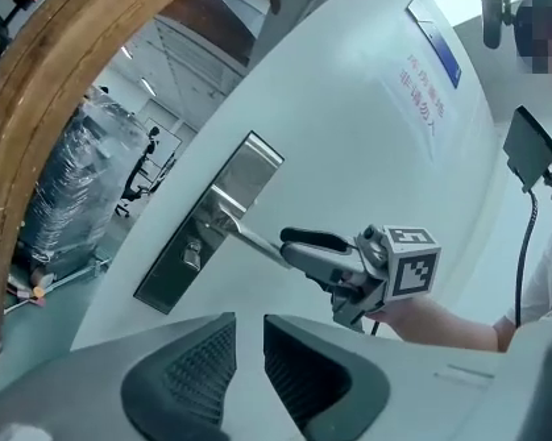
Operator: I need to know: is the spot at pixel x=116, y=92 nearer the camera than the spot at pixel x=181, y=173 is? Yes or no?
Robot: no
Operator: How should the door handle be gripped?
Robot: Around the lever, gently but firmly.
Operator: Length of the straight line joining the spot at pixel x=144, y=96 and the plate at x=211, y=231, in inches? Number only.
Robot: 158.2
Operator: does the plate at x=211, y=231 exceed 17 inches in distance from the camera
Yes or no?
Robot: no
Operator: The spot at pixel x=86, y=258 — depth, in inches? Number only.
Robot: 37.1
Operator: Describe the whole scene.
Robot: A pale door with a shiny metal handle plate stands partly open in a wooden frame, with a sign and red writing higher up. A person's arm reaches in from the right beside a gripper carrying a black-and-white marker cube. Through the opening there is a room with ceiling lights, a plastic-wrapped bulky object and an office chair.
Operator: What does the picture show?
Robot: A hand-held gripper with a marker cube on it is at the lever handle of a pale door, seen from above another gripper's dark jaws.
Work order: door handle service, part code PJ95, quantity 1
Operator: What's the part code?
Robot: PJ95
